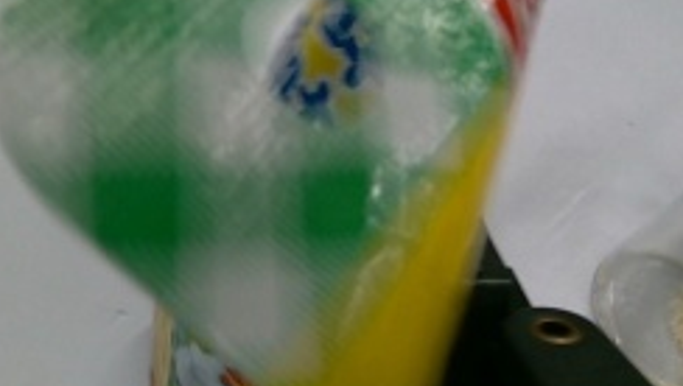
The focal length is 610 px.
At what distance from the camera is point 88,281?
0.211 meters

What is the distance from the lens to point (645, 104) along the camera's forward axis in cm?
35.4

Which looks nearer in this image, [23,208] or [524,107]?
[23,208]

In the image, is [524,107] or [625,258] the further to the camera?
[524,107]

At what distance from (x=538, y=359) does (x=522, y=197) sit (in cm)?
22.9

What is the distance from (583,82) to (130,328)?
0.917 feet

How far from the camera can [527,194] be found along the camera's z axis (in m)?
0.290

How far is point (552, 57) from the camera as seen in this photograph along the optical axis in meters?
0.359

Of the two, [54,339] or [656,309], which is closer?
[54,339]

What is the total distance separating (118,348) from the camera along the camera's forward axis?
0.200 meters

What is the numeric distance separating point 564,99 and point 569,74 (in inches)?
0.95

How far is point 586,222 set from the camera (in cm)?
28.9

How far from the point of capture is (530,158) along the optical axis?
0.998 ft

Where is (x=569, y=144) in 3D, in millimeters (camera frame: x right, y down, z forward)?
(119, -25, 318)

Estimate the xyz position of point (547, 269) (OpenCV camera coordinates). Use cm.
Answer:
(9.1, 3.4, 26.6)

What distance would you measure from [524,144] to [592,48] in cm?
10.8

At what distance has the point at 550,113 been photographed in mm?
328

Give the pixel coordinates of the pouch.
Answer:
[309, 172]
